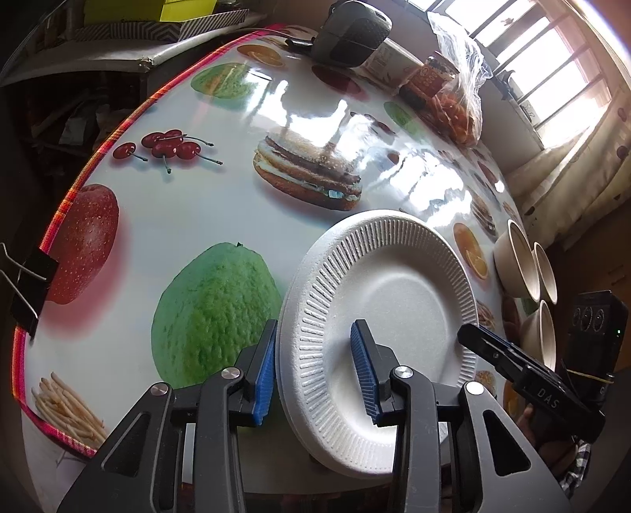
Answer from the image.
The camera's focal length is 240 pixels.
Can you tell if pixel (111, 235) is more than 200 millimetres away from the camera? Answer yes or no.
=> No.
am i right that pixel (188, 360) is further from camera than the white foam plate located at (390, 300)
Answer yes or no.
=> No.
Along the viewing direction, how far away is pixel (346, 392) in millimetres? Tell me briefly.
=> The camera is 116 millimetres from pixel (346, 392).
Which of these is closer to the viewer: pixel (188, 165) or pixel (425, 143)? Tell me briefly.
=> Pixel (188, 165) is nearer.
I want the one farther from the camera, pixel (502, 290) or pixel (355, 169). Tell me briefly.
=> Pixel (502, 290) is further away.
